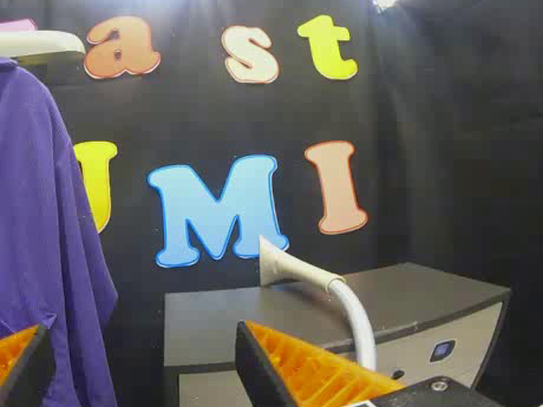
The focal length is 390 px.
Between the spot at pixel x=352, y=320 and the spot at pixel x=254, y=117, the one that comes first in depth is the spot at pixel x=352, y=320.
Seen from the camera, the spot at pixel x=63, y=394 lies at a depth of 36.2 centimeters.
From the viewpoint of this photo, the spot at pixel x=329, y=258 is 113.3 centimeters away.
Relative to the camera, the spot at pixel x=444, y=266 sits at a depth of 108.6 centimeters.
